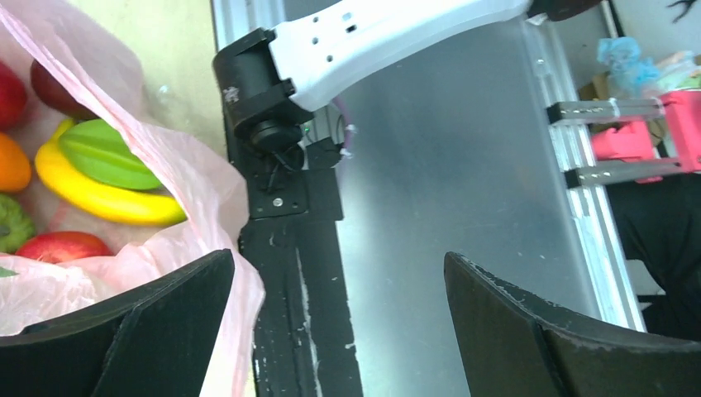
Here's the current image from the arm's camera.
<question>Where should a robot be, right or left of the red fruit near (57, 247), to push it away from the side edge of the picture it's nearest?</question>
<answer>left</answer>
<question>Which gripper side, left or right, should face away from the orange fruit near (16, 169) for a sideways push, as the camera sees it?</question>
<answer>right</answer>
